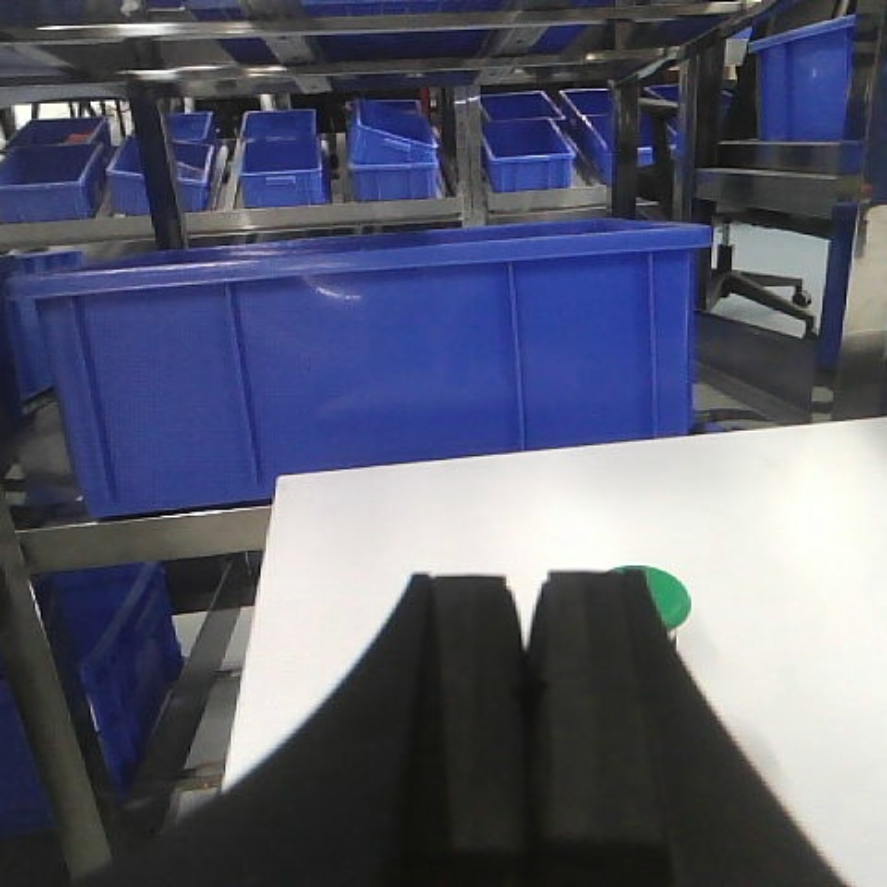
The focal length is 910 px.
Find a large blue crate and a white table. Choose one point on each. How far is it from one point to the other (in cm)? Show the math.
Large blue crate: at (363, 361), depth: about 63.1 cm
White table: at (880, 592), depth: about 44.7 cm
Gap across the image: about 31.0 cm
Depth gap = 63.1 - 44.7 = 18.4 cm
Distance = sqrt(gap across the image^2 + depth gap^2) = sqrt(31.0^2 + 18.4^2) = 36.0 cm
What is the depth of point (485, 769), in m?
0.082
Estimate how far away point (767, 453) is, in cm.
58.4
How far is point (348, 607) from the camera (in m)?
0.452
